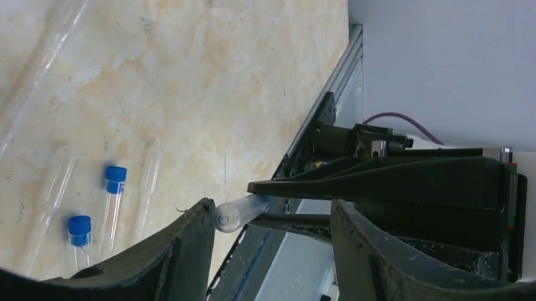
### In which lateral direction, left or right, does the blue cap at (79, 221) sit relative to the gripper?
left

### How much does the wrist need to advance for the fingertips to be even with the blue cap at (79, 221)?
around 3 cm

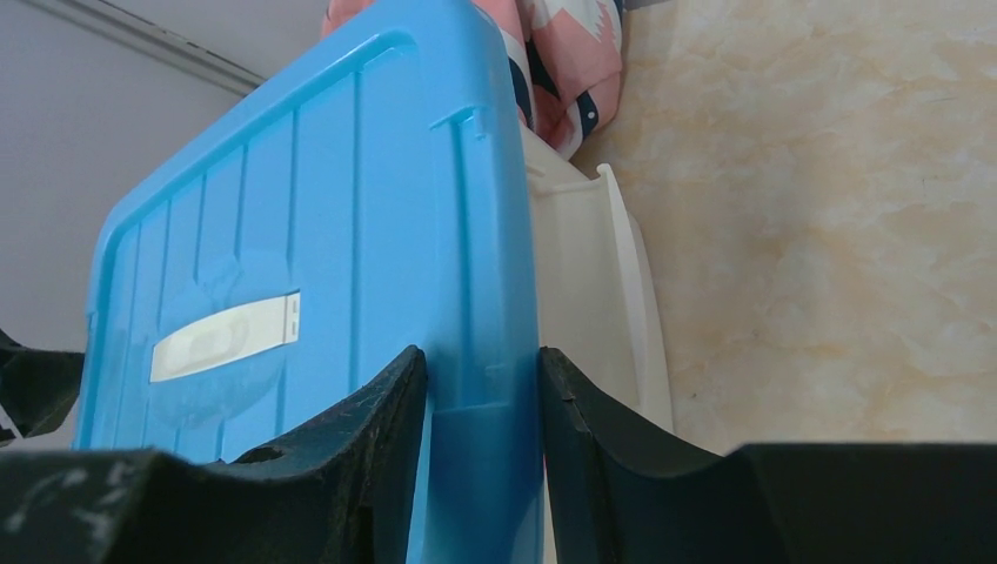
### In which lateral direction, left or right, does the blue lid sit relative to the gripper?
left

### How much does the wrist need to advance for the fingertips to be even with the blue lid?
around 7 cm

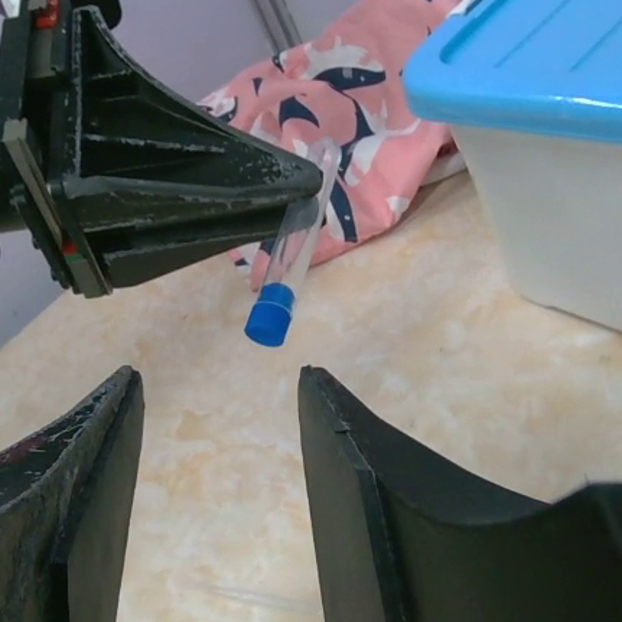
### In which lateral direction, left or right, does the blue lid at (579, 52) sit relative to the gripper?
right

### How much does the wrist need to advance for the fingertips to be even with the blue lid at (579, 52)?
around 20 cm

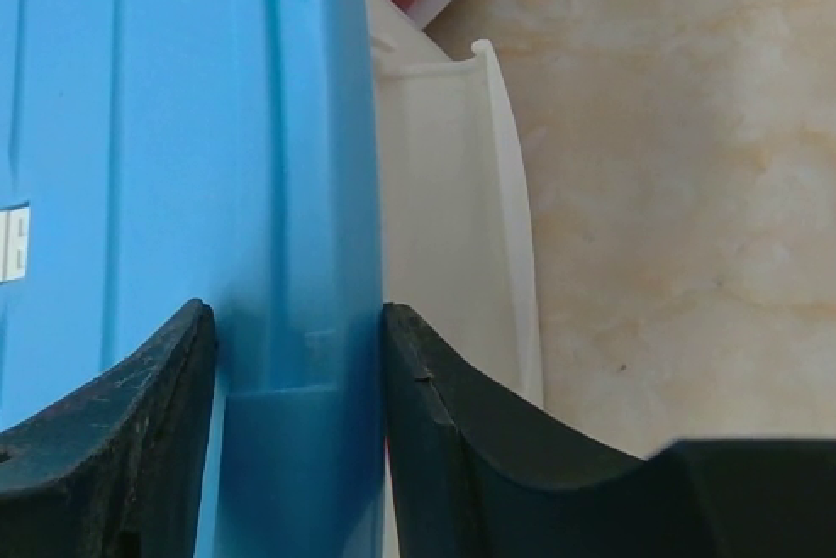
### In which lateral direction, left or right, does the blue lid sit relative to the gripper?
left

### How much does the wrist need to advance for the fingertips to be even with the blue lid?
around 7 cm

